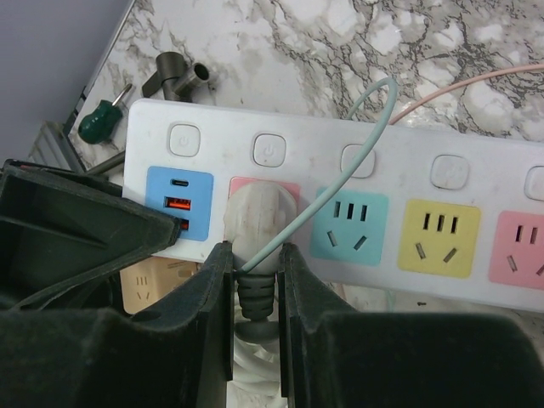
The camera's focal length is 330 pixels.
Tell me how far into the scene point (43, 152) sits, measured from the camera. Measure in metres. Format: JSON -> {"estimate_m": 0.536}
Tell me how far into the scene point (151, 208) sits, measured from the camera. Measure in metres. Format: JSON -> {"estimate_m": 0.165}
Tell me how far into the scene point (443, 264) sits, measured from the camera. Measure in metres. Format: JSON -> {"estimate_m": 0.155}
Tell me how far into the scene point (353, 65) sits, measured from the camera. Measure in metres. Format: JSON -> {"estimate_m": 0.270}
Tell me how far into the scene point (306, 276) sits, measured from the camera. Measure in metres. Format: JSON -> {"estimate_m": 0.100}
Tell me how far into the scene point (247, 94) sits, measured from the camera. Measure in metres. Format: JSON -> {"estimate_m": 0.324}
